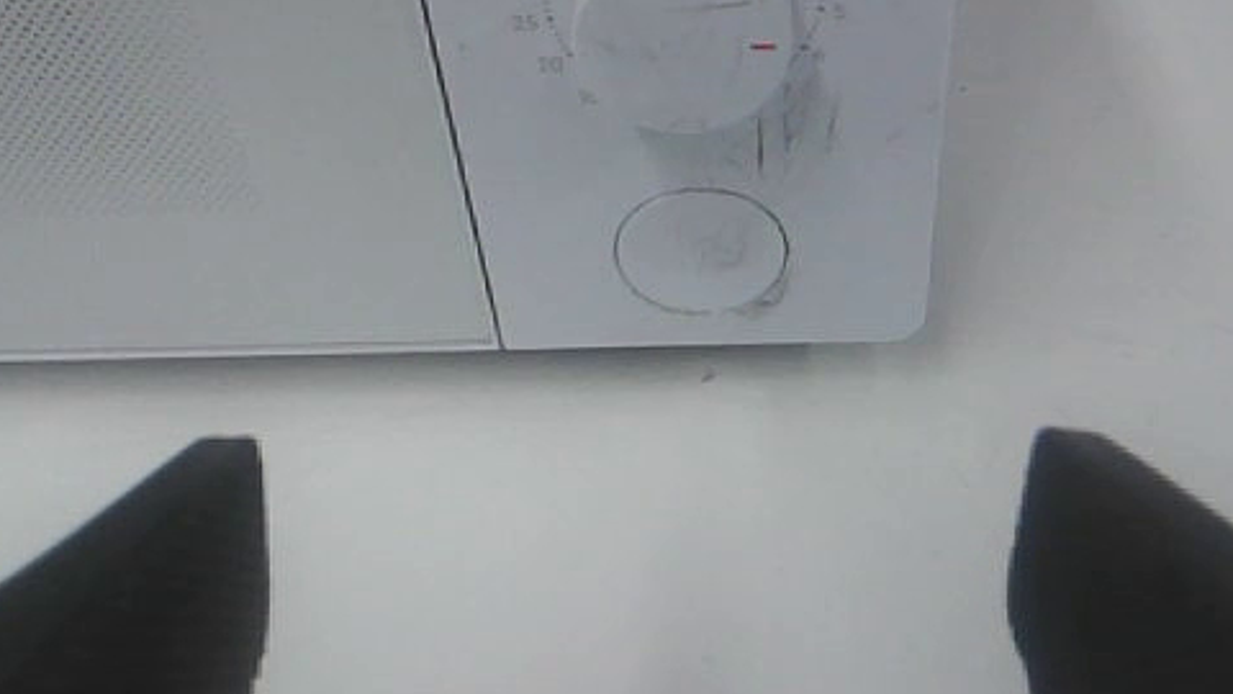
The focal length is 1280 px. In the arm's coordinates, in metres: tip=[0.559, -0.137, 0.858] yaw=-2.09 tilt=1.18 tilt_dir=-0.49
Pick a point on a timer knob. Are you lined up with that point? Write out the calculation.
Timer knob: pixel (679, 11)
Where the gripper would land if lowered straight down: below the picture
Offset right in the picture ≈ 0.007 m
Offset up in the picture ≈ 0.103 m
Picture right, in the arm's axes = (cos(yaw), sin(yaw)) = (cos(-2.09), sin(-2.09)) = (-0.496, -0.868)
Picture up, in the arm's axes = (-sin(yaw), cos(yaw)) = (0.868, -0.496)
Move = offset right × picture right + offset up × picture up = 0.007 × (-0.496, -0.868) + 0.103 × (0.868, -0.496) = (0.086, -0.057) m
Goal = tip + move = (0.559, -0.137) + (0.086, -0.057) = (0.645, -0.194) m
Distance to move = √(0.086² + (-0.057)²) = 0.103 m
Lined up (within 0.02 m)? 0.103 ≥ 0.02, so no
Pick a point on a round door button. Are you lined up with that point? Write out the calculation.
Round door button: pixel (705, 250)
Where the gripper would land if lowered straight down: below the picture
Offset right in the picture ≈ 0.012 m
Offset up in the picture ≈ 0.115 m
Picture right, in the arm's axes = (cos(yaw), sin(yaw)) = (cos(-2.09), sin(-2.09)) = (-0.496, -0.868)
Picture up, in the arm's axes = (-sin(yaw), cos(yaw)) = (0.868, -0.496)
Move = offset right × picture right + offset up × picture up = 0.012 × (-0.496, -0.868) + 0.115 × (0.868, -0.496) = (0.094, -0.067) m
Goal = tip + move = (0.559, -0.137) + (0.094, -0.067) = (0.653, -0.204) m
Distance to move = √(0.094² + (-0.067)²) = 0.115 m
Lined up (within 0.02 m)? 0.115 ≥ 0.02, so no
